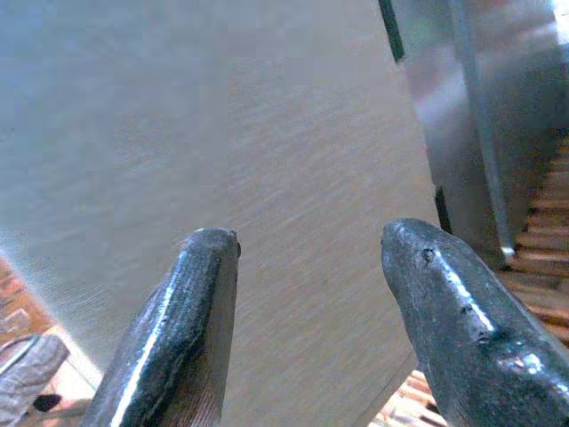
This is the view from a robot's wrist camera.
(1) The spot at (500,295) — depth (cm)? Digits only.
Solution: 6.3
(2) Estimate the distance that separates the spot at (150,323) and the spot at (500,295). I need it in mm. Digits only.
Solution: 61
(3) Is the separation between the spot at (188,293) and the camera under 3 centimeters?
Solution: No.
